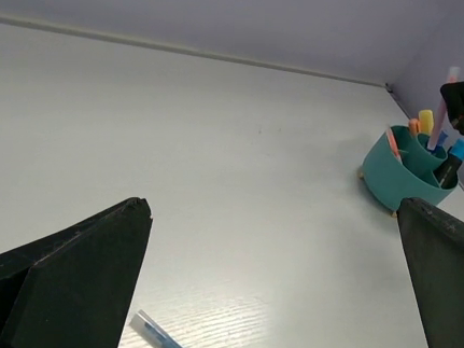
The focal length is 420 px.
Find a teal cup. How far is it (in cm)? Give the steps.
Location: (392, 180)
Edge pixels: (375, 143), (440, 200)
Apparent span = √((440 − 375)² + (200 − 143)²) = 86 px
Physical span ≈ 14.0 cm
Distance = focal length × physical span / apparent span = 420 × 14.0 / 86 = 68.4 cm
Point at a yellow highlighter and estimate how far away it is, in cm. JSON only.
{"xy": [426, 117], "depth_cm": 74.1}
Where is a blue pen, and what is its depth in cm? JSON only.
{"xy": [143, 324], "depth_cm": 40.4}
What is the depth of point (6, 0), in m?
0.627
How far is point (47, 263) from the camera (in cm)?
8.9
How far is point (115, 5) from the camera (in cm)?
69.6
